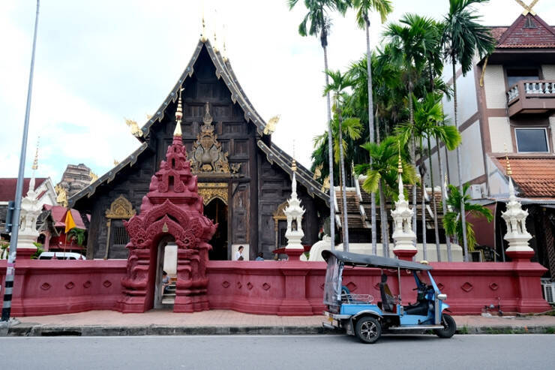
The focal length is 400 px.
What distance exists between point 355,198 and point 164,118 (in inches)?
364

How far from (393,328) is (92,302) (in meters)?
7.62

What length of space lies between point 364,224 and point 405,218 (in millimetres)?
6250

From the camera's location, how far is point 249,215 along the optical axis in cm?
1566

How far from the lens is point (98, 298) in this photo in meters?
10.5

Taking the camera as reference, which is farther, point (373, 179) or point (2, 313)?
point (373, 179)

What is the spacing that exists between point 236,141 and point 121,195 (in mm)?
5110

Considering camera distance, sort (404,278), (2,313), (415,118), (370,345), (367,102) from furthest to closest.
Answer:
(367,102) → (415,118) → (404,278) → (2,313) → (370,345)

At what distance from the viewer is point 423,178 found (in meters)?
15.0

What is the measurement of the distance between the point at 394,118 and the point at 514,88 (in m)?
6.13

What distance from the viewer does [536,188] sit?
14.7 meters

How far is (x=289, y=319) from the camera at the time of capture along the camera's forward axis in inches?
359

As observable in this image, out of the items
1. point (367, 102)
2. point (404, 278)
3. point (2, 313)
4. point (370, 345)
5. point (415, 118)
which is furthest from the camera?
point (367, 102)

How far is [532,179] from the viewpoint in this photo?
15.3 m

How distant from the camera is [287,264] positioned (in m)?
9.82

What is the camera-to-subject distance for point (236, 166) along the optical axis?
1608cm

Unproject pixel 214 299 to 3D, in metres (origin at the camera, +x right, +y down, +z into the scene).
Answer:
(-1.70, 3.10, 10.78)

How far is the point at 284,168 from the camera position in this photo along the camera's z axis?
15.2 meters

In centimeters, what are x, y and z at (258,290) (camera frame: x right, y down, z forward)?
(-49, 270, 1011)

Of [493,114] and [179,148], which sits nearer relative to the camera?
[179,148]

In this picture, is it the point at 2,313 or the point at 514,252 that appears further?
the point at 514,252

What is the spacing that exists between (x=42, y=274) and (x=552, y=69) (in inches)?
826

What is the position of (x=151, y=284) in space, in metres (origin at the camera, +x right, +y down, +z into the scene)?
(-3.40, 2.68, 10.66)
